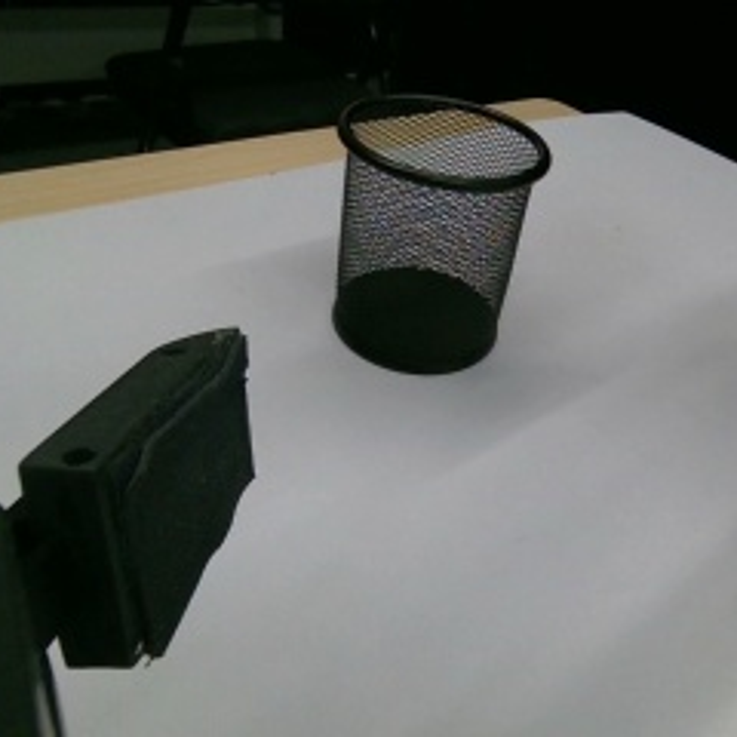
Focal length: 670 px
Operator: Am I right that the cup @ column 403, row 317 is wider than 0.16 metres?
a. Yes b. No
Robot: b
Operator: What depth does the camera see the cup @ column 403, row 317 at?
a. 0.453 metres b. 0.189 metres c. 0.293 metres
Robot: c
